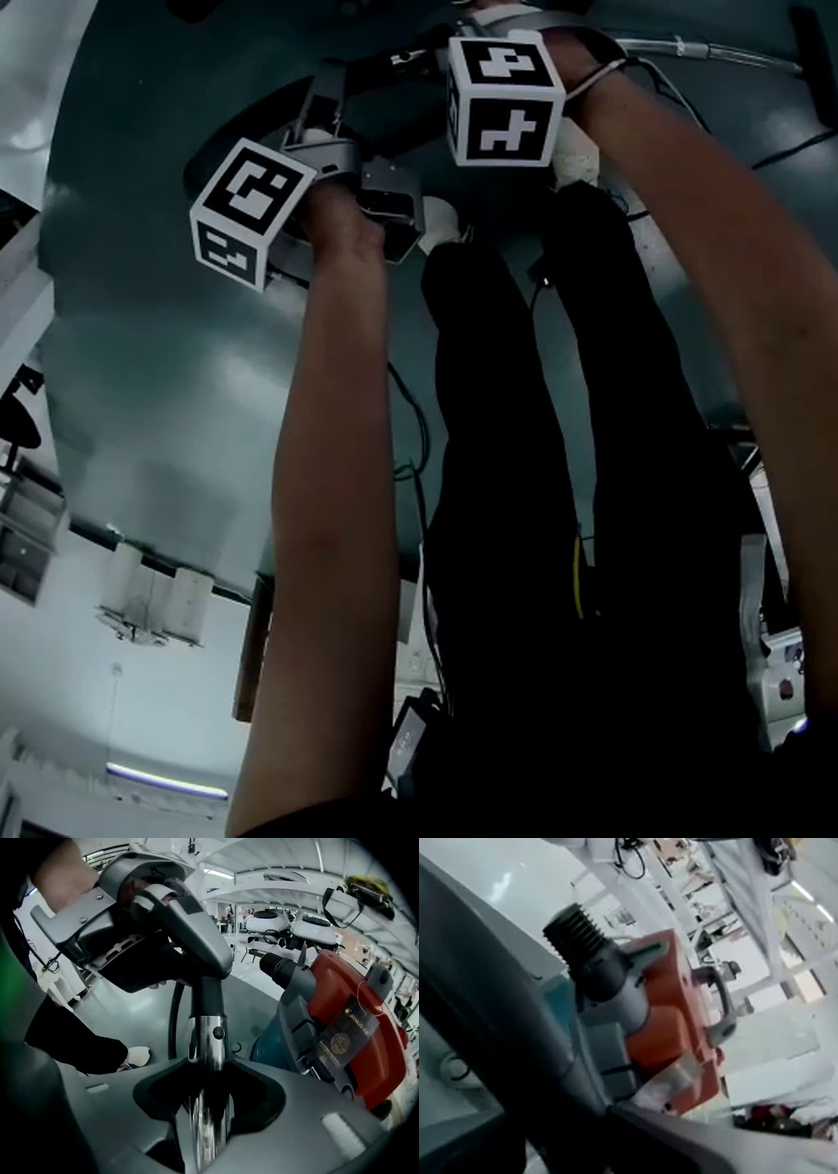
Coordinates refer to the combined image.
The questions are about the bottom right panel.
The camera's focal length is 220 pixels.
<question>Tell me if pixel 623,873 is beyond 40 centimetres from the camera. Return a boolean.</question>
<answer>true</answer>
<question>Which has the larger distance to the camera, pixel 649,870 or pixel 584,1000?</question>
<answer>pixel 649,870</answer>
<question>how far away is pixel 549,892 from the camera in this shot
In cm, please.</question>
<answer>~118.0 centimetres</answer>
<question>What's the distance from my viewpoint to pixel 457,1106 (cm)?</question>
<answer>~32.4 centimetres</answer>
